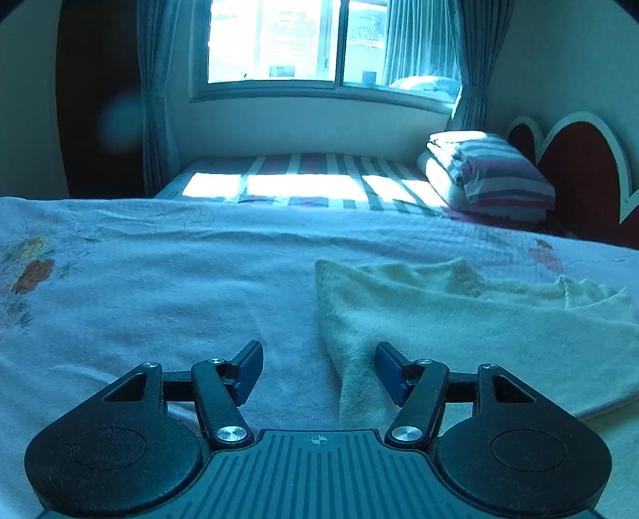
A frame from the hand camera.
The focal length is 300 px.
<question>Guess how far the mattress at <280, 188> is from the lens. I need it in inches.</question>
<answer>46.3 inches</answer>
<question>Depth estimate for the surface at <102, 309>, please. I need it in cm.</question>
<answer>18.2 centimetres</answer>
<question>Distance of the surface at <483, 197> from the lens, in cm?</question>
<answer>104.1 centimetres</answer>
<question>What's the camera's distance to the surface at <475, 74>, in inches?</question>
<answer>50.0 inches</answer>
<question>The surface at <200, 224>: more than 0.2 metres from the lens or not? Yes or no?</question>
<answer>yes</answer>
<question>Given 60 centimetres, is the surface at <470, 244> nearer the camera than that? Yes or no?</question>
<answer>yes</answer>
